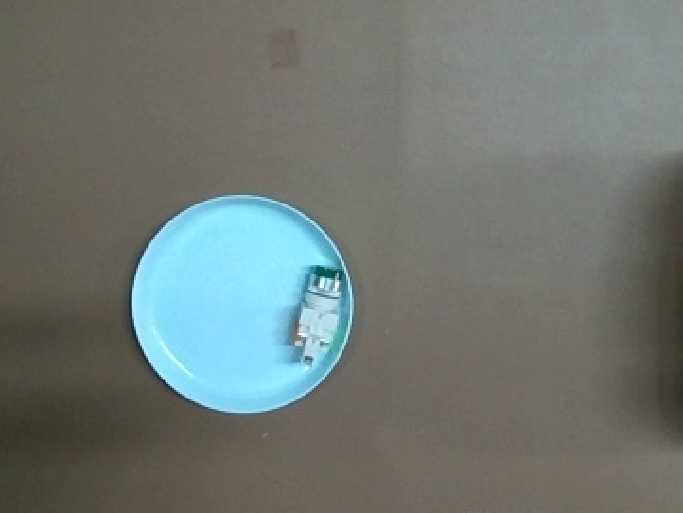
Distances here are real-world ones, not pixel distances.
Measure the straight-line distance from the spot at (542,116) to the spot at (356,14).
17.4 cm
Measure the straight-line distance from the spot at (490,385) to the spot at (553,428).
6.7 cm
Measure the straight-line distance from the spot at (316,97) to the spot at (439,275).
18.0 cm
